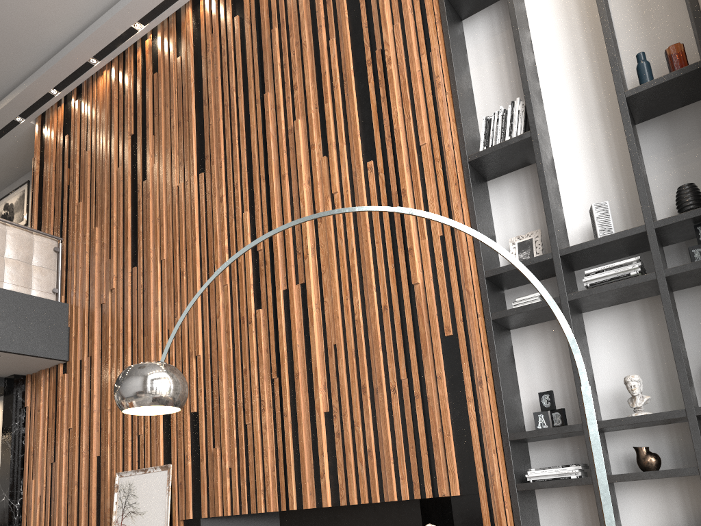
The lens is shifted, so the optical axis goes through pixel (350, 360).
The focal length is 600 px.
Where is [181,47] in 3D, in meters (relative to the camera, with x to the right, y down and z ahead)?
(-1.61, -2.98, 5.71)

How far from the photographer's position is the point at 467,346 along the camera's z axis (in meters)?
3.60

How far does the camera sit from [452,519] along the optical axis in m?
3.53

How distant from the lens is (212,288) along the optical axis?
494 cm

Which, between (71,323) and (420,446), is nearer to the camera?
(420,446)

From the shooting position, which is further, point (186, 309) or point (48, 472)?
point (48, 472)

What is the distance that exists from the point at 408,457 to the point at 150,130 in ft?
13.6

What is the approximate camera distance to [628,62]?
3.79 meters

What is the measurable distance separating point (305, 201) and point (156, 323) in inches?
71.1

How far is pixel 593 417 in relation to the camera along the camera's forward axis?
237cm

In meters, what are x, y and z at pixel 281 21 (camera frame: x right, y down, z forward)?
(-0.57, -2.80, 4.94)

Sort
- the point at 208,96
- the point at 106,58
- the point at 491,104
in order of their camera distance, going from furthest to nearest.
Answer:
the point at 106,58
the point at 208,96
the point at 491,104

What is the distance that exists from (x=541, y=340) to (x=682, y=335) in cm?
80

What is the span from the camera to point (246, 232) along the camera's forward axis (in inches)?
189

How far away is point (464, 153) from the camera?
3976 mm

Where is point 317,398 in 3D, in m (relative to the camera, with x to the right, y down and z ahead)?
(-0.23, 0.26, 4.13)

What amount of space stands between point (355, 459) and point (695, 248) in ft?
7.61

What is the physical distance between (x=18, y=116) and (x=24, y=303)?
2746 millimetres

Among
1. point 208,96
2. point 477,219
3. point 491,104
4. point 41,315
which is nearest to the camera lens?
point 477,219

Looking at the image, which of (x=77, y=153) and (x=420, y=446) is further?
(x=77, y=153)

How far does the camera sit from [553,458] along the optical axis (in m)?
3.70

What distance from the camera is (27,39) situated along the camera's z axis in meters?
6.20

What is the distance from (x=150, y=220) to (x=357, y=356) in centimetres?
271
